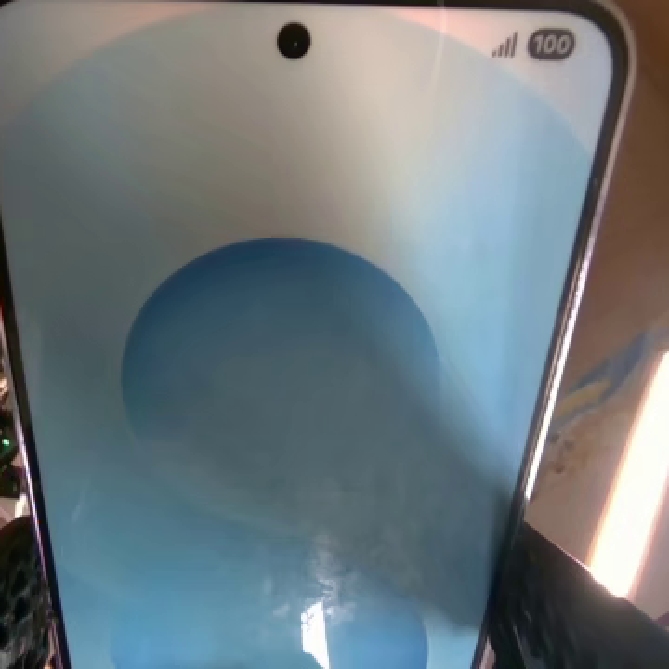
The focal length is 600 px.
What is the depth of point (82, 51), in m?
0.064
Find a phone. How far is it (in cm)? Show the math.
Pixel: (294, 177)
Edge pixels: (4, 334), (567, 334)
Span in pixels = 567 − 4 = 563 px
Actual span ≈ 7.0 cm
Distance from the camera = focal length × actual span ÷ span in pixels = 600 × 7.0 ÷ 563 = 7.5 cm
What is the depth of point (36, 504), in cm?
8.5
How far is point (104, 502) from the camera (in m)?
0.085
